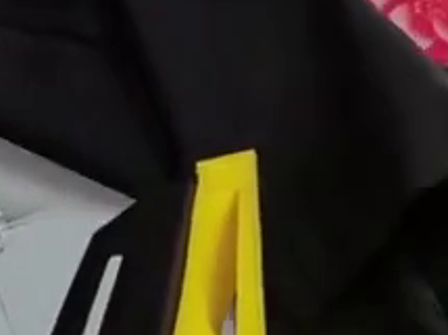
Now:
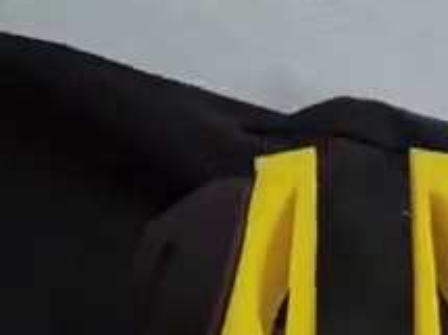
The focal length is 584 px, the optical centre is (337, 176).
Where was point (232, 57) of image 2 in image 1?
out of view
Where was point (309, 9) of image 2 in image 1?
out of view
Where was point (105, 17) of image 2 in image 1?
out of view
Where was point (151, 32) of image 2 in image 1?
out of view
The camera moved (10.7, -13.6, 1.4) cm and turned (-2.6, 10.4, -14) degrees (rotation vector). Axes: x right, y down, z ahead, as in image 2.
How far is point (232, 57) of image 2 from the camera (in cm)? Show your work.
In image 1: out of view, so can't triangulate
Estimated depth ≈ 27.1 cm
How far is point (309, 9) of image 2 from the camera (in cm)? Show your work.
In image 1: out of view, so can't triangulate
Estimated depth ≈ 28.1 cm
